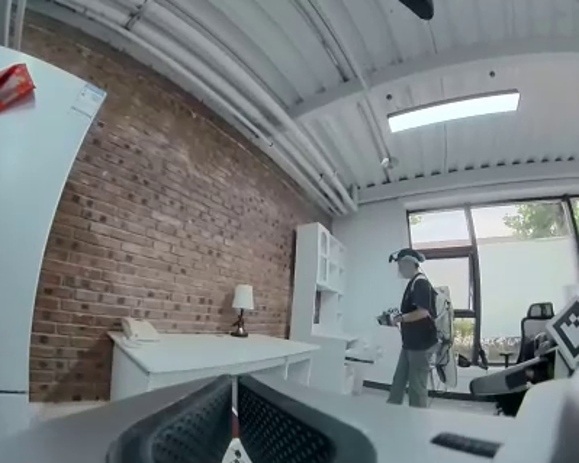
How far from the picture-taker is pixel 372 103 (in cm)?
207.2

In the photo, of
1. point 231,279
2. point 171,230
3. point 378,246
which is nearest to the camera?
point 171,230

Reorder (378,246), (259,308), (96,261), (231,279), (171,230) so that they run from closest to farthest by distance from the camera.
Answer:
(96,261) < (171,230) < (231,279) < (259,308) < (378,246)

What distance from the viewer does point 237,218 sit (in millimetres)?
1732

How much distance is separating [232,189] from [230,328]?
110.5 cm

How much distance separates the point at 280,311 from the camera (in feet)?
6.85

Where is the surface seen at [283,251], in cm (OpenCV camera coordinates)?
(-5.5, 20.6, 227.3)

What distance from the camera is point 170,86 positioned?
134.8 centimetres

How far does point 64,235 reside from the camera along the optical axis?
667 mm

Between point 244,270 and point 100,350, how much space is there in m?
1.18

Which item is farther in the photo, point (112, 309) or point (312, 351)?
point (312, 351)

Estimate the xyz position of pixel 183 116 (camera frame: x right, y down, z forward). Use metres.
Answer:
(-0.711, -0.863, 1.412)

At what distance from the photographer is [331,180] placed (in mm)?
2684

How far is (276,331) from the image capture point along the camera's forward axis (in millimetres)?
1986

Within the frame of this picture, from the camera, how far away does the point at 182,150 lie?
4.454 ft

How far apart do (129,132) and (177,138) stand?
34.5 centimetres

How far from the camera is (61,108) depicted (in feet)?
1.12

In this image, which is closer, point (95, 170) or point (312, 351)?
point (95, 170)

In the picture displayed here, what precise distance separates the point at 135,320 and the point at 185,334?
0.37 m

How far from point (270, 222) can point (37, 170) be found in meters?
1.89

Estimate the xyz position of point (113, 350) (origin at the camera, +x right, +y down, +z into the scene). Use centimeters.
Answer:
(-77.5, 52.8, 68.3)

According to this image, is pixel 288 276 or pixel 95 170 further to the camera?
pixel 288 276

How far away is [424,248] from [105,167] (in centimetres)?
378.4
